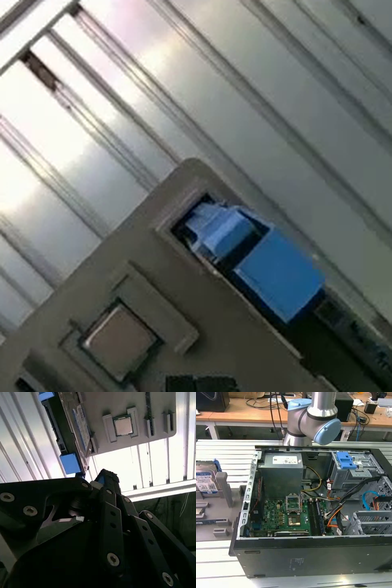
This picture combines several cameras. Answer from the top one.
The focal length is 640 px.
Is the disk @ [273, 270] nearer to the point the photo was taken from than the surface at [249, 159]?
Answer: Yes
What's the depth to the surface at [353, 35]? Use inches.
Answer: 15.3
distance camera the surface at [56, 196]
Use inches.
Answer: 14.6
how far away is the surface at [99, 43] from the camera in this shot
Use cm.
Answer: 37.5
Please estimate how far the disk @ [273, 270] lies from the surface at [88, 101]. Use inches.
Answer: 7.7
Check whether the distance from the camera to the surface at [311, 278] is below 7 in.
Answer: No
